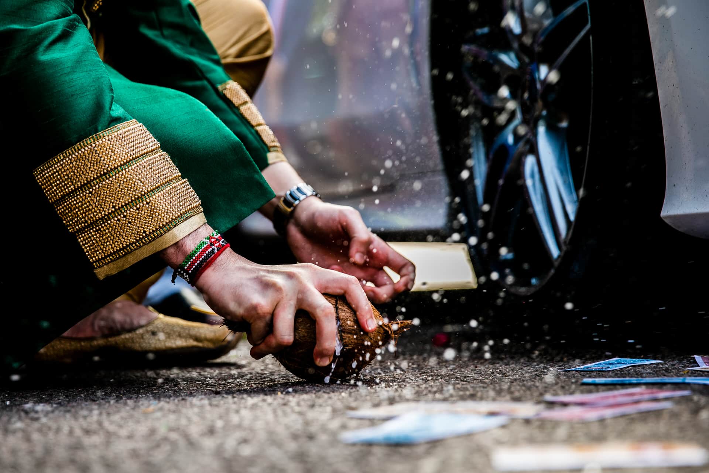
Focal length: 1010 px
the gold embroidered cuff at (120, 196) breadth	144 millimetres
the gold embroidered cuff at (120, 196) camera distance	935 millimetres
